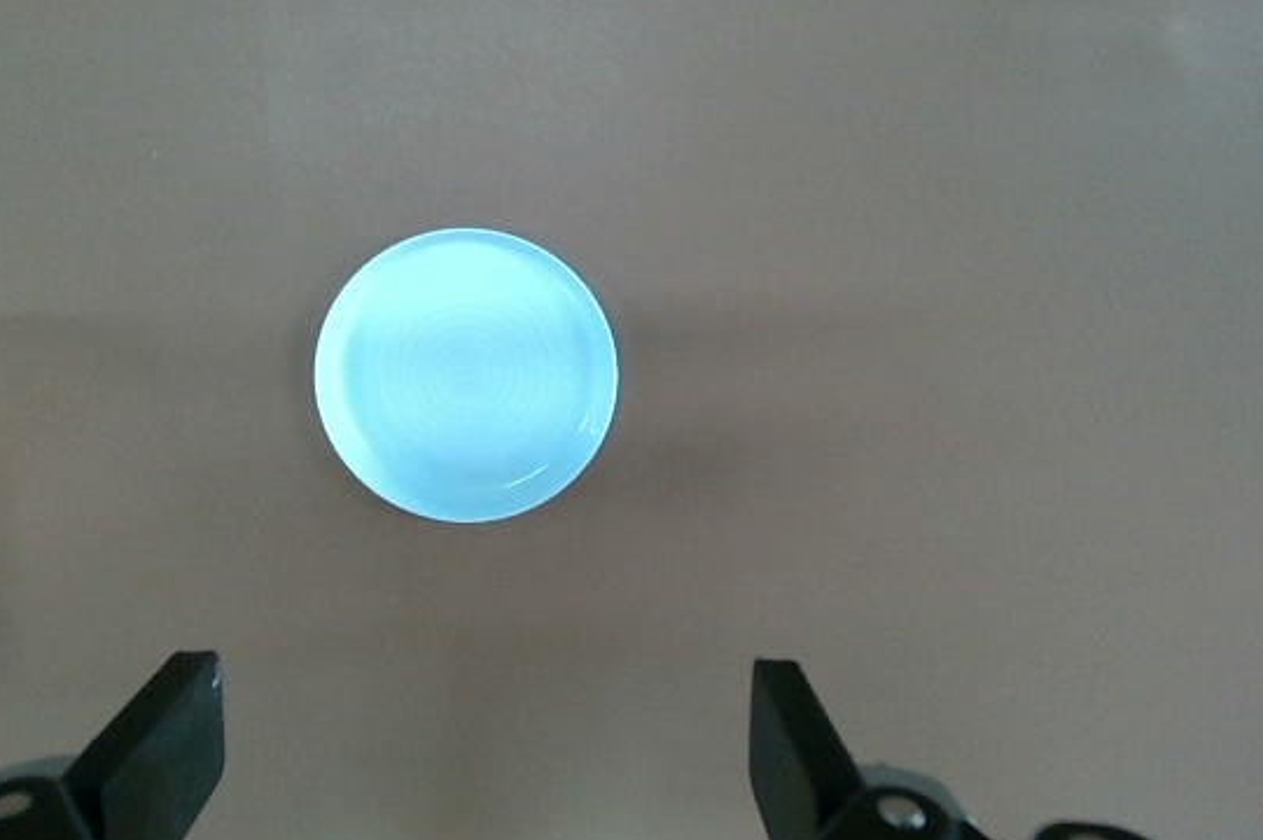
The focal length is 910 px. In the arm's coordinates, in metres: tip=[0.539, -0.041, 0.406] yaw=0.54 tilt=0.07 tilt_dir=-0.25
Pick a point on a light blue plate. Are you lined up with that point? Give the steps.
Light blue plate: pixel (468, 348)
Going straight down, the gripper lands at: (498, 339)
Offset right in the image ~ -0.018 m
Offset up in the image ~ -0.005 m
Image right, in the arm's axes = (cos(yaw), sin(yaw)) = (cos(0.54), sin(0.54)) = (0.858, 0.514)
Image up, in the arm's axes = (-sin(yaw), cos(yaw)) = (-0.514, 0.858)
Move = offset right * image right + offset up * image up = -0.018 * (0.858, 0.514) + (-0.005) * (-0.514, 0.858) = (-0.013, -0.014) m
New position = tip + move = (0.539, -0.041) + (-0.013, -0.014) = (0.526, -0.055) m
Distance to move = sqrt((-0.013)**2 + (-0.014)**2) = 0.019 m
Lined up (within 0.02 m)? 0.019 < 0.02, so yes
